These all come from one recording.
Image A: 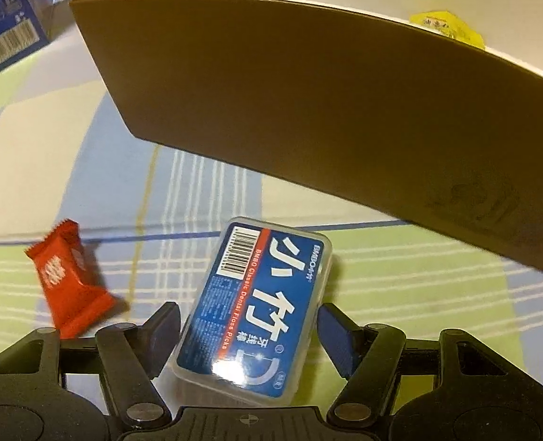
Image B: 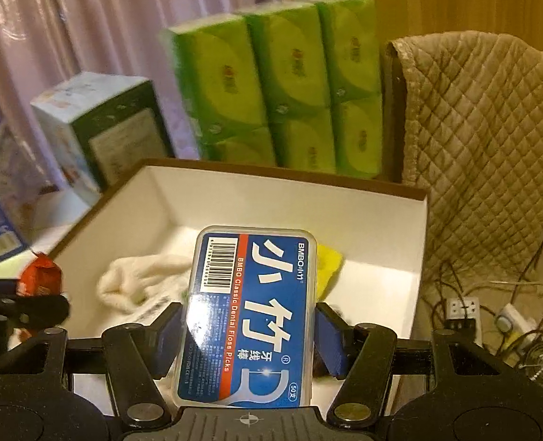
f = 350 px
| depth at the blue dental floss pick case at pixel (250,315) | 124 millimetres |
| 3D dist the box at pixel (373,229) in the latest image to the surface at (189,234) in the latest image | 247 millimetres |
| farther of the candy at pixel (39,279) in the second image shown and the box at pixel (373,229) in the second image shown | the box |
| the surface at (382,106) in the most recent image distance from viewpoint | 446 millimetres |
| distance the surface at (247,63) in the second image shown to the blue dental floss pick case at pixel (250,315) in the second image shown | 304 millimetres |
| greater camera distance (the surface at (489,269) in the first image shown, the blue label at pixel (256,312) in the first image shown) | the surface at (489,269) in the first image shown |
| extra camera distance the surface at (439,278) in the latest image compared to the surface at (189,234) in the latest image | 207 millimetres |
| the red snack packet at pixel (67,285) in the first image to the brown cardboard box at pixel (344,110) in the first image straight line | 167 millimetres |
